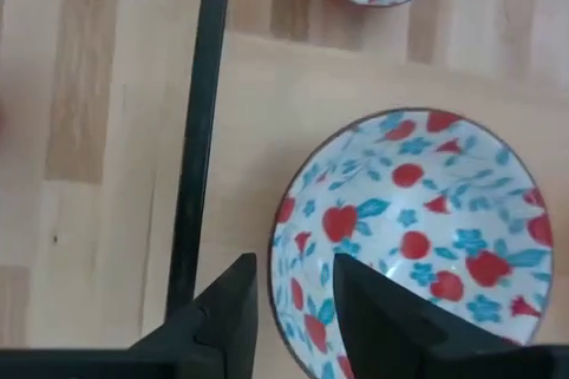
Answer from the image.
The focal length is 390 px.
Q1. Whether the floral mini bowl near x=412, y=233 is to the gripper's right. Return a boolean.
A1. True

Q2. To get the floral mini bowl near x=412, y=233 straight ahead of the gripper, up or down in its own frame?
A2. down

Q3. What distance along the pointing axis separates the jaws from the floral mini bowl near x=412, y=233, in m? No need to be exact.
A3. 0.08

